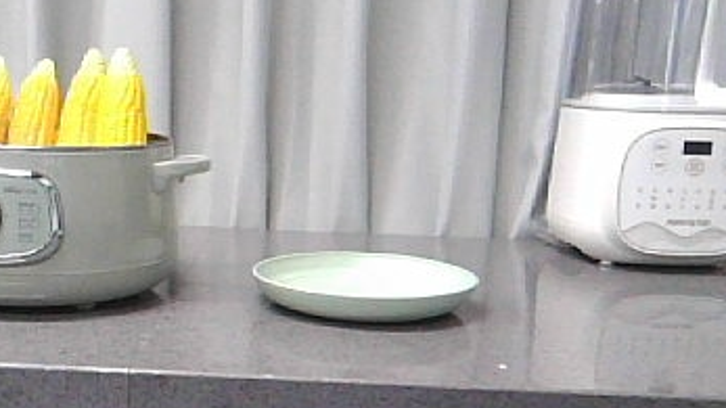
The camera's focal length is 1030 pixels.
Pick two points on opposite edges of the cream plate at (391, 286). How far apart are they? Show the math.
Physical size ~ 18.4 cm
Edges: (260, 286), (475, 286)
Size in the image = 475 - 260 = 215 px
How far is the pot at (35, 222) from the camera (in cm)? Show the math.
Physical size ~ 12.3 cm
Edges: (31, 304), (39, 147)
Size in the image = sqrt((39 - 31)**2 + (304 - 147)**2) = 157 px
Distance from the camera = focal length * physical size / size in the image = 1030 * 12.3 / 157 = 80.7 cm
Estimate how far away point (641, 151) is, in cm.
107.2
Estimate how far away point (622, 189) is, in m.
1.086
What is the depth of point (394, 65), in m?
1.273
